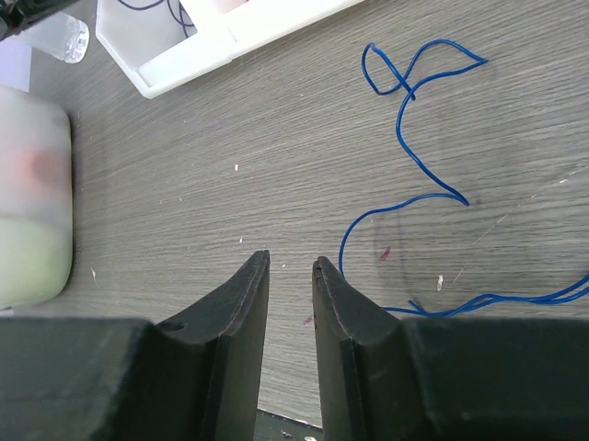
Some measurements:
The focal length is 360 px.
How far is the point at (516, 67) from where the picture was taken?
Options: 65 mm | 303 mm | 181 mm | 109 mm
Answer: 181 mm
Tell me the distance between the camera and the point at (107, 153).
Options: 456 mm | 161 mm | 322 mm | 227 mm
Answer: 456 mm
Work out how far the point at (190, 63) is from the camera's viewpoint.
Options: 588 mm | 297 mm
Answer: 297 mm
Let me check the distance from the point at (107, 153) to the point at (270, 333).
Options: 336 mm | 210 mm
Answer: 336 mm
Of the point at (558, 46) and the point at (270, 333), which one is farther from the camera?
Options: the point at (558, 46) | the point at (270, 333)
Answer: the point at (270, 333)
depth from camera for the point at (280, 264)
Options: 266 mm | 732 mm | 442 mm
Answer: 266 mm
